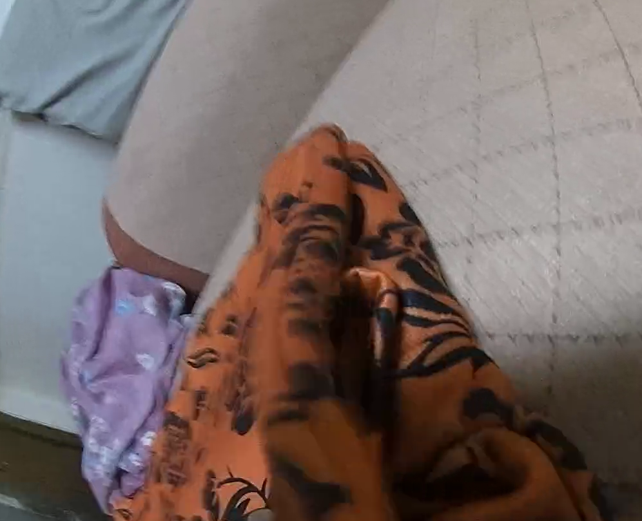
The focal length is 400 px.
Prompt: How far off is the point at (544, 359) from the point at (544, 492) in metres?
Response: Around 0.040 m

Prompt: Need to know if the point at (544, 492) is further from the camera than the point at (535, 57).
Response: No

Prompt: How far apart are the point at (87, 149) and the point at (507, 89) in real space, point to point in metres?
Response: Around 0.794 m

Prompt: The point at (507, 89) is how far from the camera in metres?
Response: Around 0.137 m

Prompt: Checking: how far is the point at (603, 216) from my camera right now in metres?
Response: Around 0.086 m

